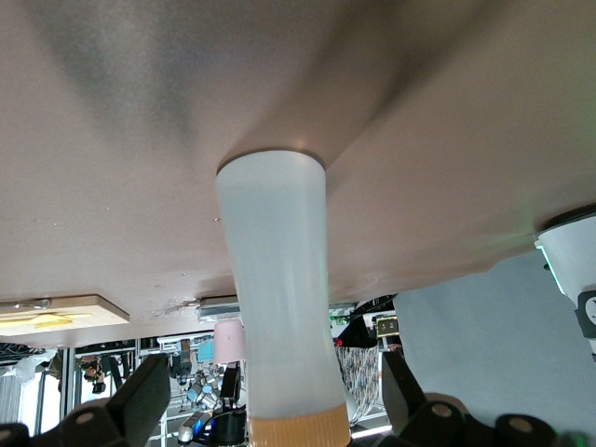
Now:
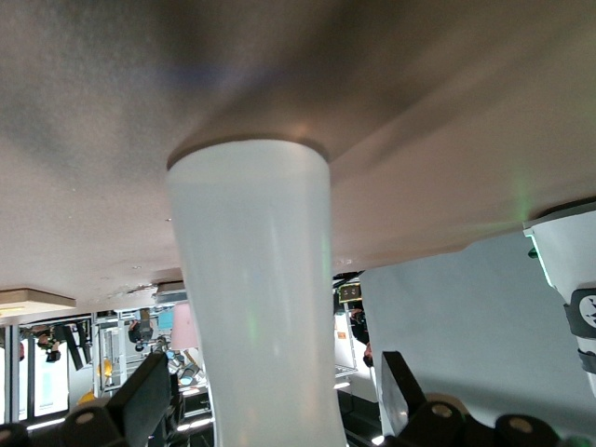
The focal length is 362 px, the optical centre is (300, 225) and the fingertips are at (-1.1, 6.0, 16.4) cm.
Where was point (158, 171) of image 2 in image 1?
[210, 175]
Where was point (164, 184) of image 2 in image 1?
[213, 186]
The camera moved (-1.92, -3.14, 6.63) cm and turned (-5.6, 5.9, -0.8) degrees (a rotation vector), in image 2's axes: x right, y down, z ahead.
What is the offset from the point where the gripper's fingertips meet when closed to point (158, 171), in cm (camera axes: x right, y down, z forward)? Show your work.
Same point in image 1: (210, 175)
Lens distortion: small
Without the rotation = (210, 175) rotated by (5.6, -5.9, 0.8) degrees = (168, 134)
Parallax in y = 134 − 171 = -37 px
Pixels from centre = 134 − 225 = -91 px
Depth = (focal length × move down − pixels from centre × move ahead) ÷ parallax = (362 × (-3.14) − (-91) × 6.63) ÷ (-37) = (-1136.68 − (-603.33)) ÷ (-37) = -533.35 ÷ (-37) = 14.4 cm
Right of the camera = (x − centre x) × depth ÷ focal length = (158 − 300) × 14.4 ÷ 362 = -5.6 cm
Down from the camera = (y − centre y) × depth ÷ focal length = (171 − 225) × 14.4 ÷ 362 = -2.1 cm
From the fingertips = (right, down, depth) − fingertips = (-5.6, -2.1, 14.4) − (-1.1, 6.0, 16.4) = (-4.5, -8.1, -2.0) cm
Would the fingertips close on that exact spot? no
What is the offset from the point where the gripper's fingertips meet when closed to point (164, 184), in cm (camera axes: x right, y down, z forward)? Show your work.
Same point in image 1: (213, 186)
Lens distortion: small
Without the rotation = (213, 186) rotated by (5.6, -5.9, 0.8) degrees = (171, 146)
Parallax in y = 146 − 184 = -38 px
Pixels from centre = 146 − 225 = -79 px
Depth = (focal length × move down − pixels from centre × move ahead) ÷ parallax = (362 × (-3.14) − (-79) × 6.63) ÷ (-38) = (-1136.68 − (-523.77)) ÷ (-38) = -612.91 ÷ (-38) = 16.1 cm
Right of the camera = (x − centre x) × depth ÷ focal length = (164 − 300) × 16.1 ÷ 362 = -6.0 cm
Down from the camera = (y − centre y) × depth ÷ focal length = (184 − 225) × 16.1 ÷ 362 = -1.8 cm
From the fingertips = (right, down, depth) − fingertips = (-6.0, -1.8, 16.1) − (-1.1, 6.0, 16.4) = (-4.9, -7.8, -0.3) cm
Would the fingertips close on that exact spot? no
